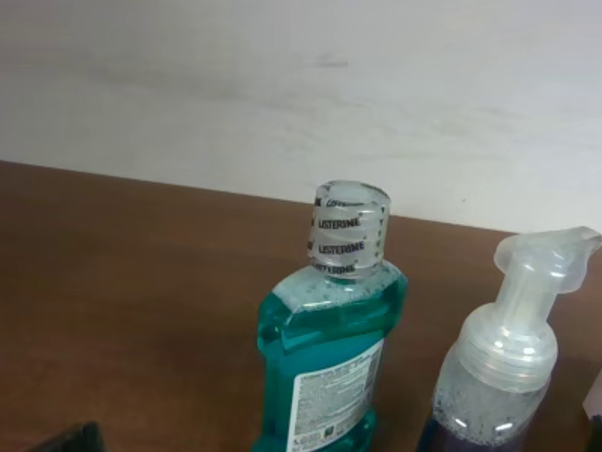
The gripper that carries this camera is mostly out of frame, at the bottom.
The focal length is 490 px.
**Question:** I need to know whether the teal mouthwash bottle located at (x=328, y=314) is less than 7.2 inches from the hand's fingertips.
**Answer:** Yes.

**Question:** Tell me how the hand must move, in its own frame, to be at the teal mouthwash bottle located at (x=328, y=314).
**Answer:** 0.3 inches to the left, 1.3 inches down, 4.2 inches forward.

